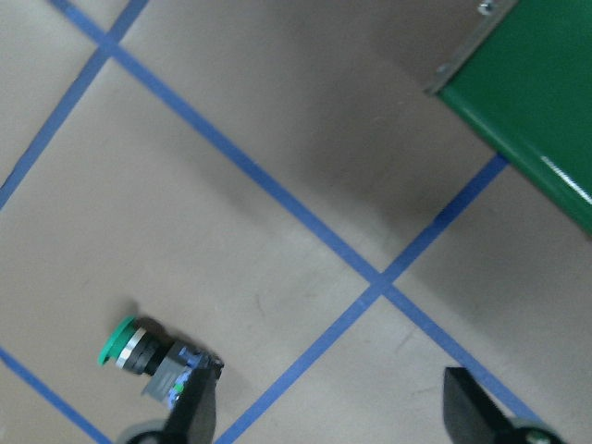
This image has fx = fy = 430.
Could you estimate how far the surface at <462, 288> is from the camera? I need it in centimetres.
About 28.4 cm.
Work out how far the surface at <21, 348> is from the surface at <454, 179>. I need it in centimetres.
About 33.4 cm.
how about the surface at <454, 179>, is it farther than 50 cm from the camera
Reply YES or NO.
NO.
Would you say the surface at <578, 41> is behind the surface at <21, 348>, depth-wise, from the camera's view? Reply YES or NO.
NO.
